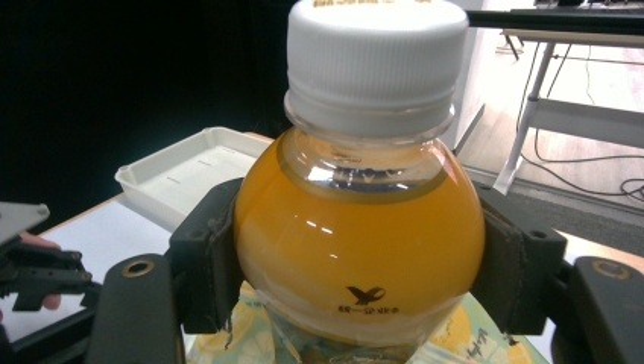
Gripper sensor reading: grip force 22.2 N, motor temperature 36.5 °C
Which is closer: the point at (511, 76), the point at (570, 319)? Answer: point at (570, 319)
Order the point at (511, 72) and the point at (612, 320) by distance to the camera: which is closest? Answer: point at (612, 320)
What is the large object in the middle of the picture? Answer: A bottle of orange-coloured drink
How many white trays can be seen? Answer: One
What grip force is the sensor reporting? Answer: 22.2 N
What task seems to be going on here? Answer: A gripper is grasping a bottle, perhaps to pick it up or move it.
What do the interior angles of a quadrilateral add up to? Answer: The interior angles of a quadrilateral add up to 360 degrees.
